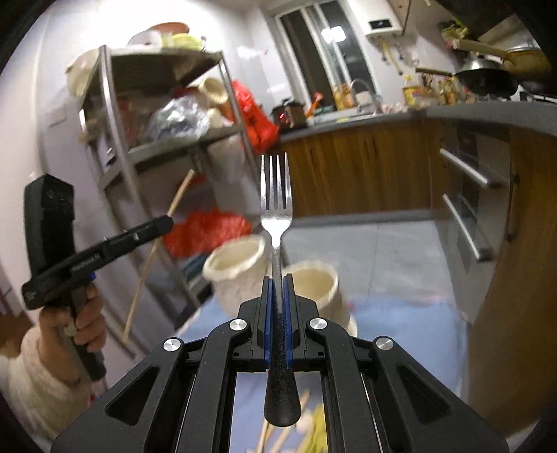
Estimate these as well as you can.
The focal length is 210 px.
Give me the depth of the blue cloth near x=400, y=331. A rough figure will do.
Answer:
The blue cloth near x=400, y=331 sits about 235 millimeters away.
Is the distance from the camera to the metal shelf rack near x=118, y=146 smaller than the distance from the camera to the point at x=249, y=132?
Answer:
Yes
